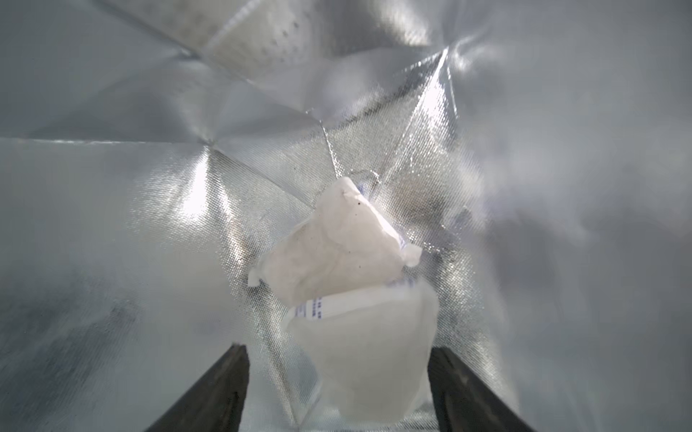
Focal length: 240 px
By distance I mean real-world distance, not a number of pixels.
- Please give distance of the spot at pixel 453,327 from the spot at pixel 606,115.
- 5.6 inches
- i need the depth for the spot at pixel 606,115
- 5.2 inches
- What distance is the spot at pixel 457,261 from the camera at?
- 6.3 inches
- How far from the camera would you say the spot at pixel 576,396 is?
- 6.1 inches
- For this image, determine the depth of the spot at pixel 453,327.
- 6.5 inches
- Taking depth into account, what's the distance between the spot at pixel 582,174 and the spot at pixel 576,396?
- 5.1 inches
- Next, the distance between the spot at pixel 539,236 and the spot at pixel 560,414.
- 4.3 inches
